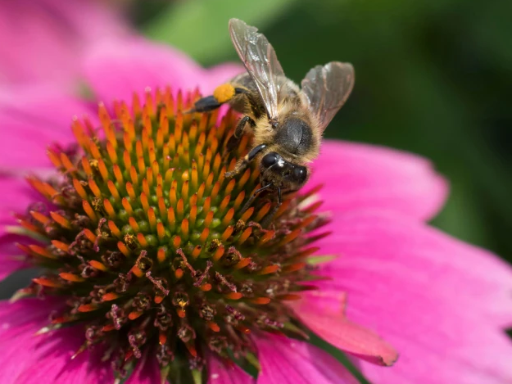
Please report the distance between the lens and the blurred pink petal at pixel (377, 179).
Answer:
around 11.3 cm
